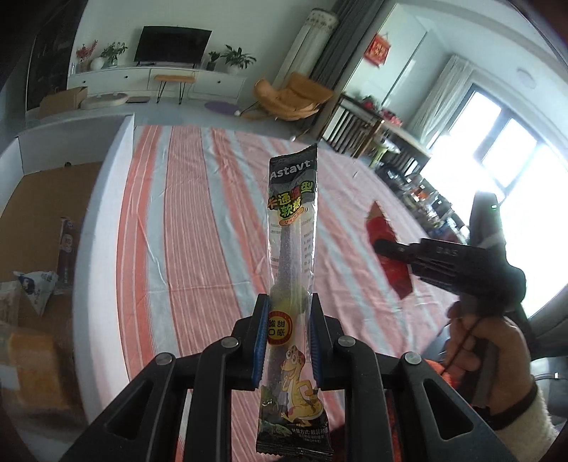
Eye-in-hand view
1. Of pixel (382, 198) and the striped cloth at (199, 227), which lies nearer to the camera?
It's the striped cloth at (199, 227).
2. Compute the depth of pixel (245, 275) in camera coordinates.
It's roughly 30.6cm from the lens.
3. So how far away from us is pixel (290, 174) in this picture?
I'd say 16.1cm.
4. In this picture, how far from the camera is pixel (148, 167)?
Around 36.1cm.
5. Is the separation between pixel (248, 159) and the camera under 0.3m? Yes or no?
no
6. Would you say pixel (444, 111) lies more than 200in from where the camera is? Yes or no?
no
